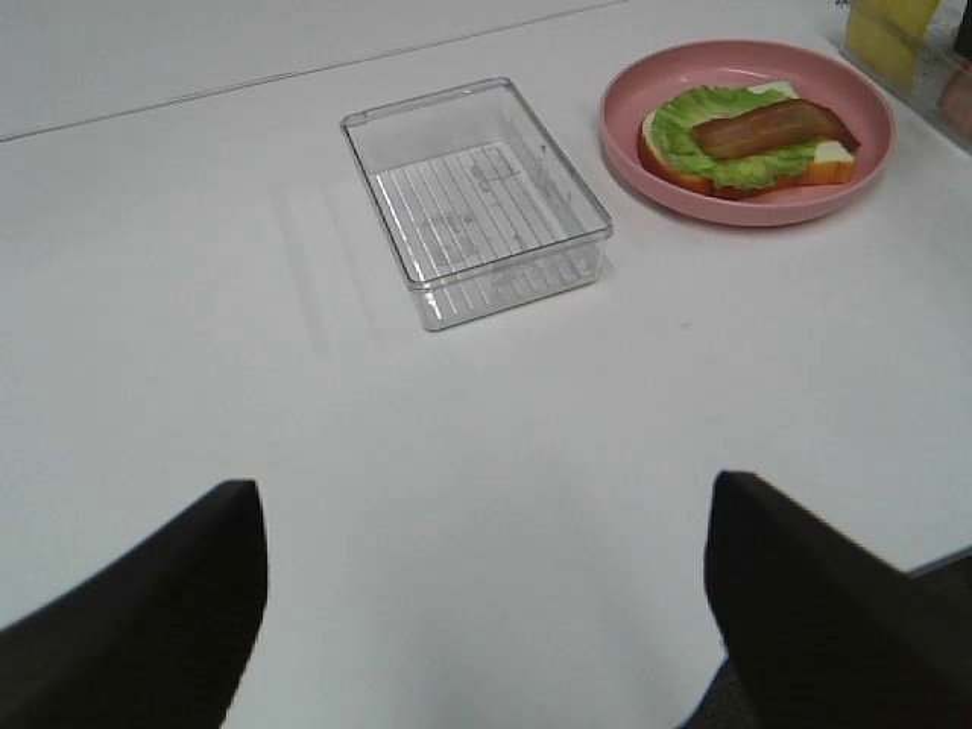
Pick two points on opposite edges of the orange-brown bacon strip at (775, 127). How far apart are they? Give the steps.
Real span ≈ 11.1 cm
Opposite edges: (690, 133), (843, 123)
Span in pixels = √((843 − 690)² + (133 − 123)²) = 153 px
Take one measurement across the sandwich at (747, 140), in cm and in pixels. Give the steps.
Real span ≈ 15.3 cm
Opposite edges: (638, 149), (851, 132)
Span in pixels = √((851 − 638)² + (149 − 132)²) = 214 px
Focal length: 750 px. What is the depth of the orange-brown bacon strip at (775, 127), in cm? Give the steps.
Distance = focal length × real span / span in pixels = 750 × 11.1 / 153 = 54.4 cm
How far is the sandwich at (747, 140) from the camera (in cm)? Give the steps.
Distance = focal length × real span / span in pixels = 750 × 15.3 / 214 = 53.6 cm
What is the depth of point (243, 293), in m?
0.504
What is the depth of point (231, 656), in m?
0.105
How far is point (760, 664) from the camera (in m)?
0.103
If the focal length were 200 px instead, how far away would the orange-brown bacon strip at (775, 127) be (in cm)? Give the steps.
Distance = focal length × real span / span in pixels = 200 × 11.1 / 153 = 14.5 cm
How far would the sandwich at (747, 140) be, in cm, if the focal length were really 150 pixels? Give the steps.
Distance = focal length × real span / span in pixels = 150 × 15.3 / 214 = 10.7 cm
